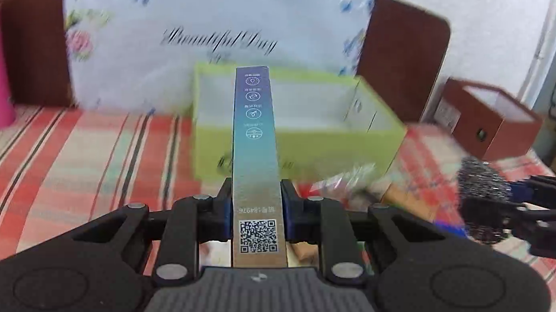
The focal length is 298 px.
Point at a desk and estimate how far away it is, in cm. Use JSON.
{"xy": [75, 162], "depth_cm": 33.5}
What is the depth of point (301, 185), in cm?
38.6
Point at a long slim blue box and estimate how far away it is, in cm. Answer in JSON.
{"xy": [255, 146], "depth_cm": 13.8}
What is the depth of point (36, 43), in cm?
37.2
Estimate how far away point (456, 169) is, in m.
0.458
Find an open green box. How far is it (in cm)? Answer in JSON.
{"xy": [299, 138], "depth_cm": 33.5}
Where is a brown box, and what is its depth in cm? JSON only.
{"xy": [491, 118], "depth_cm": 44.8}
